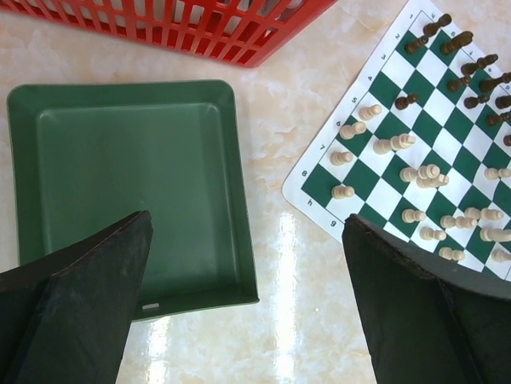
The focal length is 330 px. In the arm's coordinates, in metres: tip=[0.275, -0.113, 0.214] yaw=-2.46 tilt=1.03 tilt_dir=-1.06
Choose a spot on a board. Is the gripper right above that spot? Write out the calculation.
Board: pixel (456, 140)
Where the gripper would land: (194, 225)
Error right in the picture ≈ 0.336 m
Error up in the picture ≈ 0.109 m
Picture right, in the arm's axes = (cos(yaw), sin(yaw)) = (cos(-2.46), sin(-2.46)) = (-0.777, -0.630)
Picture up, in the arm's axes = (-sin(yaw), cos(yaw)) = (0.630, -0.777)
Move = error right × picture right + error up × picture up = 0.336 × (-0.777, -0.630) + 0.109 × (0.630, -0.777) = (-0.192, -0.296) m
Target = tip + move = (0.275, -0.113) + (-0.192, -0.296) = (0.083, -0.409) m
Length of the move = √((-0.192)² + (-0.296)²) = 0.353 m
Lined up (within 0.02 m)? 0.353 ≥ 0.02, so no
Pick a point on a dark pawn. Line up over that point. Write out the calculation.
Dark pawn: pixel (430, 30)
Where the gripper would land: (194, 225)
Error right in the picture ≈ 0.293 m
Error up in the picture ≈ 0.247 m
Picture right, in the arm's axes = (cos(yaw), sin(yaw)) = (cos(-2.46), sin(-2.46)) = (-0.777, -0.630)
Picture up, in the arm's axes = (-sin(yaw), cos(yaw)) = (0.630, -0.777)
Move = error right × picture right + error up × picture up = 0.293 × (-0.777, -0.630) + 0.247 × (0.630, -0.777) = (-0.072, -0.377) m
Target = tip + move = (0.275, -0.113) + (-0.072, -0.377) = (0.203, -0.490) m
Length of the move = √((-0.072)² + (-0.377)²) = 0.384 m
Lined up already (within 0.02 m)? 0.384 ≥ 0.02, so no
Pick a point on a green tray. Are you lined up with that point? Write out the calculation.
Green tray: pixel (105, 153)
Where the gripper would land: (194, 225)
Error right in the picture ≈ -0.088 m
Error up in the picture ≈ 0.069 m
Picture right, in the arm's axes = (cos(yaw), sin(yaw)) = (cos(-2.46), sin(-2.46)) = (-0.777, -0.630)
Picture up, in the arm's axes = (-sin(yaw), cos(yaw)) = (0.630, -0.777)
Move = error right × picture right + error up × picture up = -0.088 × (-0.777, -0.630) + 0.069 × (0.630, -0.777) = (0.112, 0.002) m
Target = tip + move = (0.275, -0.113) + (0.112, 0.002) = (0.387, -0.111) m
Length of the move = √(0.112² + 0.002²) = 0.112 m
Lined up (within 0.02 m)? 0.112 ≥ 0.02, so no
